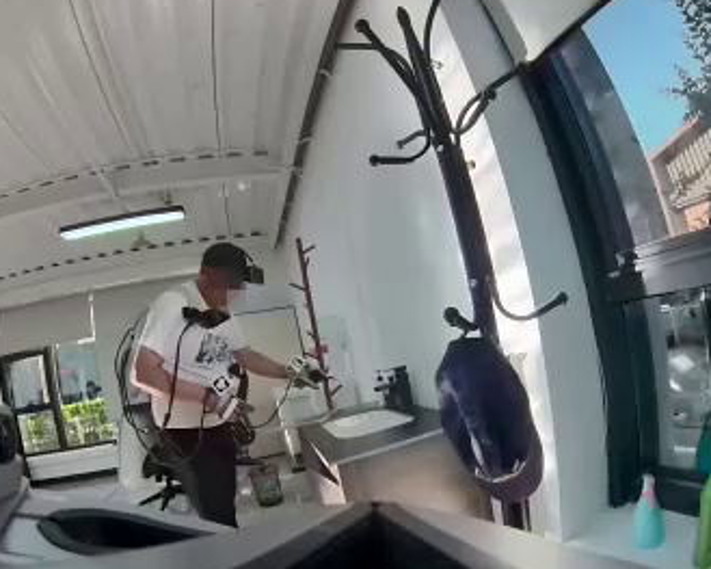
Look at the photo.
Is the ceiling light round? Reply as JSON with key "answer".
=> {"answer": "no"}
Work out how far pixel x=171, y=167 is from the camera's viewpoint.
=> Along the camera's viewing axis, pixel x=171, y=167 is 8.7 feet out.
what depth is pixel x=294, y=83 at
=> Pixel x=294, y=83 has a depth from the camera of 6.6 feet.
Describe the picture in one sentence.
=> A man in a white T-shirt and dark cap, wearing a headset and wired gear on his hands, stands near a sink in a bright room, with a dark blue cap hanging on a black coat stand in the foreground.
Let me know the depth of the cap at x=489, y=409.
=> The range from the camera to the cap at x=489, y=409 is 1.2 feet.
